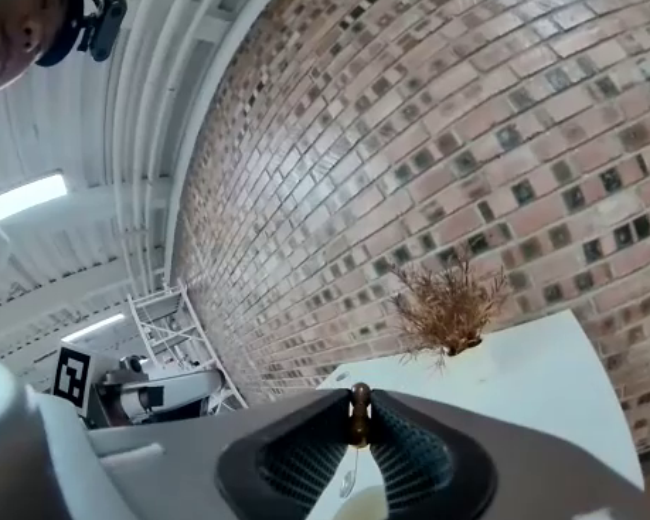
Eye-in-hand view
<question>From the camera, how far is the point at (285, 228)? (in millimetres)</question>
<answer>864 millimetres.</answer>
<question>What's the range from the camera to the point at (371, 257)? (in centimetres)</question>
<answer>62.5 centimetres.</answer>
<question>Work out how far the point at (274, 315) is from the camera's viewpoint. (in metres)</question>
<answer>1.086 metres.</answer>
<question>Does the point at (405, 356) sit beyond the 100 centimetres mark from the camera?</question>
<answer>No.</answer>
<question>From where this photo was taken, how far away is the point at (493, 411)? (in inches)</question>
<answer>8.6 inches.</answer>
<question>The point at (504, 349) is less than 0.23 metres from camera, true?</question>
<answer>No.</answer>
